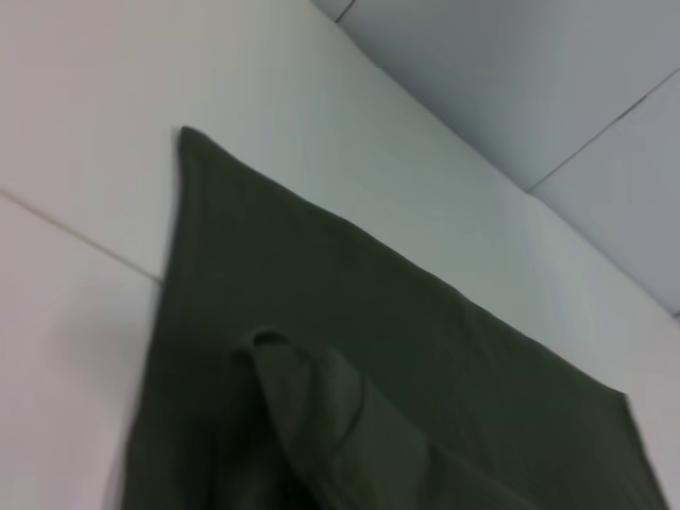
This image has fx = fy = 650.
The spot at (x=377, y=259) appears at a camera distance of 483 mm.
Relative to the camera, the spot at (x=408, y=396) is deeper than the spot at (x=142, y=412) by 134 mm.
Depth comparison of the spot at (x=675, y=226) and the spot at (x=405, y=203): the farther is the spot at (x=675, y=226).
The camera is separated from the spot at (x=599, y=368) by 682 mm.
